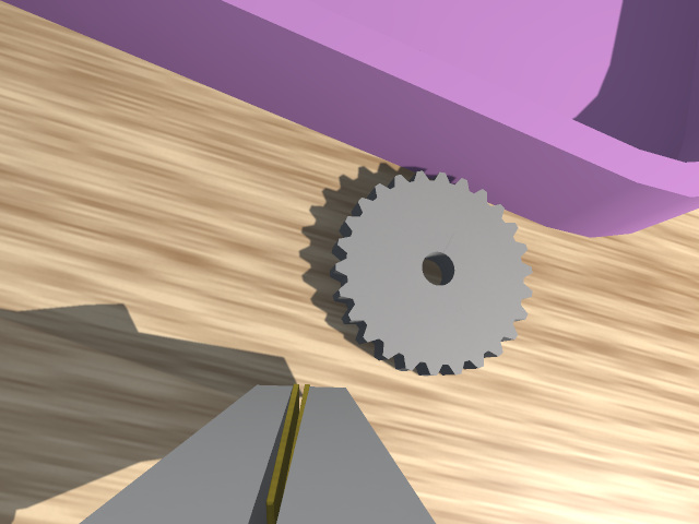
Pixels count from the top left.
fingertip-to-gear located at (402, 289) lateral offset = 2.0 cm right
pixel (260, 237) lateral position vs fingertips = 1.1 cm left
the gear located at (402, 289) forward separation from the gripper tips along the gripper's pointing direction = 1.6 cm
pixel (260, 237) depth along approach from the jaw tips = 2.1 cm
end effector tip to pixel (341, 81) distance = 6.2 cm
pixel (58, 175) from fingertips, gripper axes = 5.1 cm left / 4.0 cm up / 1.9 cm forward
